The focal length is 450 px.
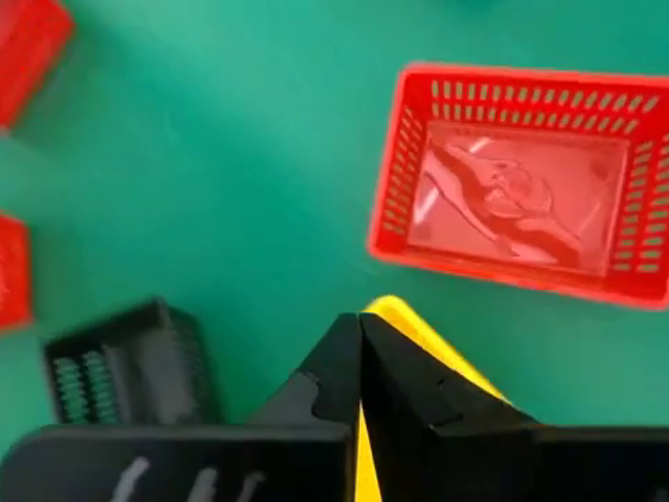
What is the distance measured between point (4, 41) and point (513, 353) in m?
0.44

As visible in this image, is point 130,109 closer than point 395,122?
No

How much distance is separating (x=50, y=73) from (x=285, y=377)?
0.34 m

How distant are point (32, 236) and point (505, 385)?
1.298 feet

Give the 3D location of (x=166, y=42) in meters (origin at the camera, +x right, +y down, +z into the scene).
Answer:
(-0.135, -0.168, 0.355)

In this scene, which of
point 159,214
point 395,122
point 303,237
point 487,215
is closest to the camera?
point 395,122

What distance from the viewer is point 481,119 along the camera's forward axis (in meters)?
0.28

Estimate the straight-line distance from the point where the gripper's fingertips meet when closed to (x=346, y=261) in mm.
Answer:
199

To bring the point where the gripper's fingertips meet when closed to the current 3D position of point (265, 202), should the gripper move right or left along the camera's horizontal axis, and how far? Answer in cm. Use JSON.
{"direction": "left", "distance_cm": 5.5}

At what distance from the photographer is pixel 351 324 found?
97mm

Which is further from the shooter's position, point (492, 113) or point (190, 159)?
point (190, 159)

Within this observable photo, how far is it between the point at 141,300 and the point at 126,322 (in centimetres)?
3.7

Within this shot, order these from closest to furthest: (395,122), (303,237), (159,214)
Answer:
(395,122)
(303,237)
(159,214)

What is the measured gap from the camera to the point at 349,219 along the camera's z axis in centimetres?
30.9

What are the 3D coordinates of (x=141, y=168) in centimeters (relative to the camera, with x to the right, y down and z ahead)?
(-15.6, -6.7, 35.6)

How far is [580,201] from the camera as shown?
0.27 meters

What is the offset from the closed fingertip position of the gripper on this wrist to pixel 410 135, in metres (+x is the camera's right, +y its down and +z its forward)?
(0.040, -0.088, 0.164)

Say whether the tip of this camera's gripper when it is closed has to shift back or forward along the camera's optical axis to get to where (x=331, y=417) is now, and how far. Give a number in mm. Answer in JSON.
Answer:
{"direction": "back", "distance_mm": 51}

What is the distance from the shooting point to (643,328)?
0.862 ft

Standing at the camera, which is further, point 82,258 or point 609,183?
point 82,258

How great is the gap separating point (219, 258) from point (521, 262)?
0.678ft

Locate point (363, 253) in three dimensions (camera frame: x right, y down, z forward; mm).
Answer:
(19, 1, 305)

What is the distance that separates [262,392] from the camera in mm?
319

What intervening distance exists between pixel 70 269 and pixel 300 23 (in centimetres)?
27.2

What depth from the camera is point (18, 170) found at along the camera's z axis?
15.35 inches

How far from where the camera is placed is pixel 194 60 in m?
0.35

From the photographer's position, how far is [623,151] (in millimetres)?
269
